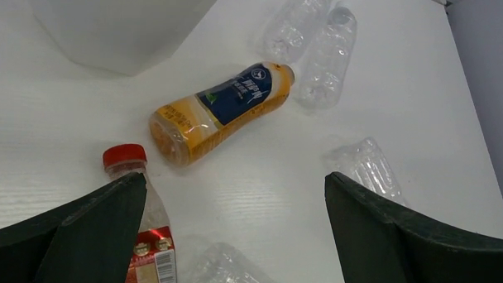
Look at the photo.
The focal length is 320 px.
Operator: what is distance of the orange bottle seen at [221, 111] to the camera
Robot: 338 mm
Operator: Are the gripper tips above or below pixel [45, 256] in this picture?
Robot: Above
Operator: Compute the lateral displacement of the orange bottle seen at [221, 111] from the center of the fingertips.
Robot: Left by 21 mm
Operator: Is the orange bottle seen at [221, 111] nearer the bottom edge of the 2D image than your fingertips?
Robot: No
